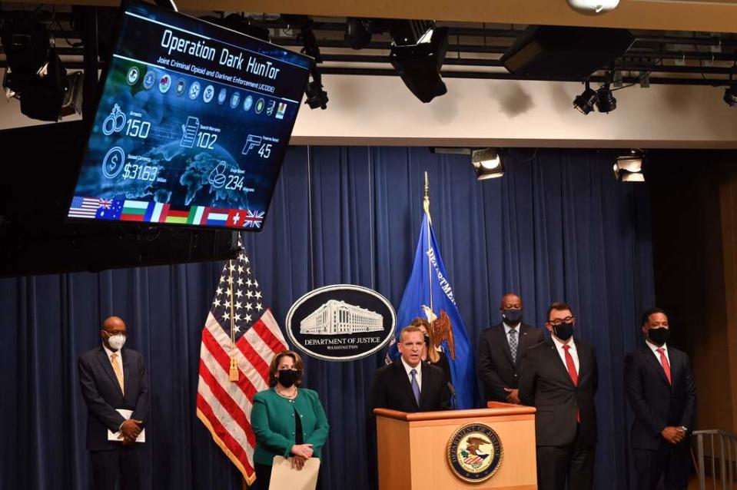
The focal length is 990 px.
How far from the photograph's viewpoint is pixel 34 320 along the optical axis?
26.4ft

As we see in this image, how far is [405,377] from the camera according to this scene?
652 centimetres

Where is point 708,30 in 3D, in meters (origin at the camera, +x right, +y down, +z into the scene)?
(1.62, -1.03, 4.74)

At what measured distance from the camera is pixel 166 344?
8.37 metres

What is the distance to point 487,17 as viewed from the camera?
175 inches

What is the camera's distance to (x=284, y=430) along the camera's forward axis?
6.28m

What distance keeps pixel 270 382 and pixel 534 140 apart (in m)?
3.15

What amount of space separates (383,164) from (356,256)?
90cm

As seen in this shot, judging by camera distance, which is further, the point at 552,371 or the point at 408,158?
the point at 408,158

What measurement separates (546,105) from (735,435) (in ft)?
9.99

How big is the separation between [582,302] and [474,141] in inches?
93.5

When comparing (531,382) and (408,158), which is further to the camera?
(408,158)

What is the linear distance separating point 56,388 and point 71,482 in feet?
2.52

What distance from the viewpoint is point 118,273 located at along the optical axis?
833cm

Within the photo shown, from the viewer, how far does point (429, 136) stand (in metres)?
7.84

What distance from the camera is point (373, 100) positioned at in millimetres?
7734

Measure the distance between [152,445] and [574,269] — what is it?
4.27 meters

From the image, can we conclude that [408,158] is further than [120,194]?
Yes

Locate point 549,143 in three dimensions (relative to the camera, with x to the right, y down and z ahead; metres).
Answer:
(1.52, -0.85, 8.30)

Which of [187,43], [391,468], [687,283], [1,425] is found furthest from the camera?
[687,283]

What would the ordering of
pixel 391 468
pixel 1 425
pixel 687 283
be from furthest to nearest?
pixel 687 283
pixel 1 425
pixel 391 468

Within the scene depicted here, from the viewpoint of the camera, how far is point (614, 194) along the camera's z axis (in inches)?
385

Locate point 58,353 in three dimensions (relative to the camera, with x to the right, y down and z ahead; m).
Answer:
(-2.55, 0.89, 8.13)
